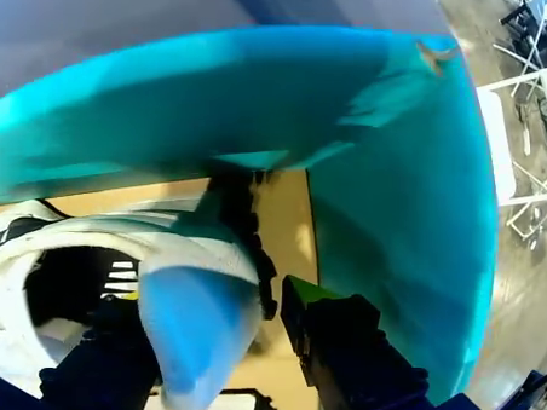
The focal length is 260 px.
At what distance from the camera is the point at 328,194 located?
140 millimetres

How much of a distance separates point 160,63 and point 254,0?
207 mm

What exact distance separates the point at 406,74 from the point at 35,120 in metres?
0.083

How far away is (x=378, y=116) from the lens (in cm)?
7.1

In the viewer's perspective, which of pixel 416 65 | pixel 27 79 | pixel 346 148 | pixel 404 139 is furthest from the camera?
pixel 27 79

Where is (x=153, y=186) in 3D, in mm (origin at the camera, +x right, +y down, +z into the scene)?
(-81, -11, 160)

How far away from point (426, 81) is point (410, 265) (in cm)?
5.3

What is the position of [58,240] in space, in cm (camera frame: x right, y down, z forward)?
(-7.9, 1.6, 7.0)

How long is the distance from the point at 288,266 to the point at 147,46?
0.529 ft

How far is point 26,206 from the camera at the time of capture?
134 millimetres

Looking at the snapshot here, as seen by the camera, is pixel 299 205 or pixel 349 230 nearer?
pixel 349 230

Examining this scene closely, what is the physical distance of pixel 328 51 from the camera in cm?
3.8

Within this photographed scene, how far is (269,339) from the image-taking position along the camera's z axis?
0.176 meters

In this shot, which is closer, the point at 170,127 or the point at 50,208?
the point at 170,127

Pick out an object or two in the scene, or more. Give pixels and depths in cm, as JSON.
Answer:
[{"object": "shoe", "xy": [86, 253], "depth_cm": 10.8}, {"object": "shoebox", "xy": [213, 102], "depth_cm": 5.2}]

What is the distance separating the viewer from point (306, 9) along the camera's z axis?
0.584ft

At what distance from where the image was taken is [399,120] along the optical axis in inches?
2.55

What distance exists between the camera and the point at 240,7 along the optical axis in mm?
170
